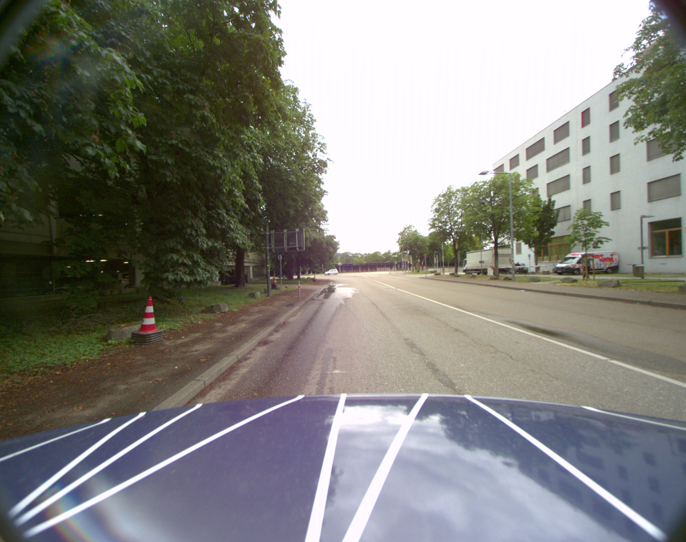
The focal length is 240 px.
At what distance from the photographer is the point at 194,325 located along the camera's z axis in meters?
7.17

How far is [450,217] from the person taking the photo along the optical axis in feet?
92.1

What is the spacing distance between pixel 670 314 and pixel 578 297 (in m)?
3.24

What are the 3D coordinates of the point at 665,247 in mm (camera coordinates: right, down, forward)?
(29601, -2374, 22213)

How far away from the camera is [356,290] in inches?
760

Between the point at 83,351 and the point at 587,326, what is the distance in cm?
1154

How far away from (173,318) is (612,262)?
1518 inches

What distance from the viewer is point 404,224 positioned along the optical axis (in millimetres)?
54460

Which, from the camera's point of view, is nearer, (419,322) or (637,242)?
(419,322)

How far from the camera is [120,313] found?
26.1 ft

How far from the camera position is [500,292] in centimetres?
1408

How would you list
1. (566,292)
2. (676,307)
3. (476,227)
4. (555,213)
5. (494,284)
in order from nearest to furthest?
(676,307)
(566,292)
(494,284)
(476,227)
(555,213)

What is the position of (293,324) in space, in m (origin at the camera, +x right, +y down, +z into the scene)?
(-1.66, 1.66, 7.89)

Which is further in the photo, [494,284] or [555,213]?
[555,213]

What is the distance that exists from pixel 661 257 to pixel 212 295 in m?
38.2

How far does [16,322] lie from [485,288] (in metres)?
21.0

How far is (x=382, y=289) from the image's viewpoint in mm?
19570

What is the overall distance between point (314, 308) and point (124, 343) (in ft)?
23.3

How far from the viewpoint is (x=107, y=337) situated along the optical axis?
5.74 metres

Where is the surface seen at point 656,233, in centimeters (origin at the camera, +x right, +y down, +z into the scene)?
(3061, -391, 2362)

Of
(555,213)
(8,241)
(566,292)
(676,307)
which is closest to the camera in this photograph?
(676,307)

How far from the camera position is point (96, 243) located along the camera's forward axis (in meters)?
6.17

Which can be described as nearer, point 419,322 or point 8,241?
point 419,322
